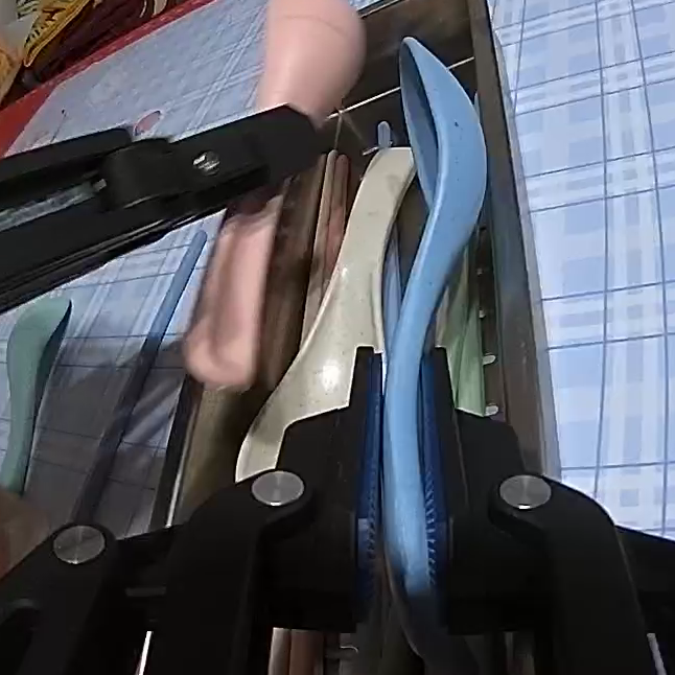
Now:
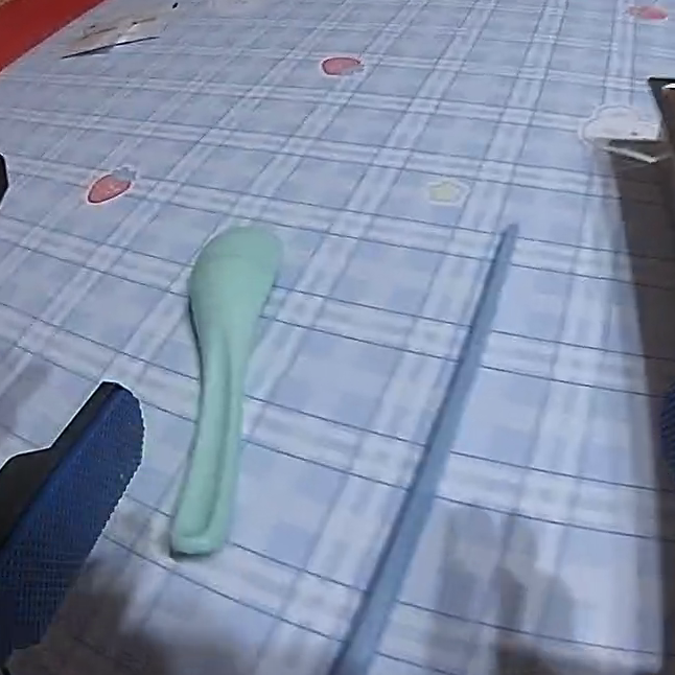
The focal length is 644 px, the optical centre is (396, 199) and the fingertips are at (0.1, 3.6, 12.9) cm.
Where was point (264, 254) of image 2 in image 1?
[44, 315]
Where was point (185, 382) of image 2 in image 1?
[9, 425]
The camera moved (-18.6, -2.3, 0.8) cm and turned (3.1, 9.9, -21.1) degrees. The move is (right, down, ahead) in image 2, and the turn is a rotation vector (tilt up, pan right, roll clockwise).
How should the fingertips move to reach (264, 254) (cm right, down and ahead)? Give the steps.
In image 1: (44, 315)
Lens distortion: too large to triangulate
Depth: about 25.6 cm
Right of the camera = (x - centre x) * depth / focal length = (264 - 396) * 25.6 / 644 = -5.2 cm
Down from the camera = (y - centre y) * depth / focal length = (254 - 199) * 25.6 / 644 = 2.2 cm
From the fingertips = (right, down, depth) - fingertips = (-5.2, 2.2, 25.6) - (0.1, 3.6, 12.9) = (-5.3, -1.4, 12.7) cm
Would closing now pinch that exact spot? no
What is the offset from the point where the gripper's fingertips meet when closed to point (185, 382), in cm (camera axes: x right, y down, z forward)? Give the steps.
In image 1: (9, 425)
Lens distortion: too large to triangulate
Depth: about 21.3 cm
Right of the camera: about -7.5 cm
Down from the camera: about 6.5 cm
From the fingertips = (right, down, depth) - fingertips = (-7.5, 6.5, 21.3) - (0.1, 3.6, 12.9) = (-7.6, 2.9, 8.4) cm
Would closing now pinch that exact spot? no
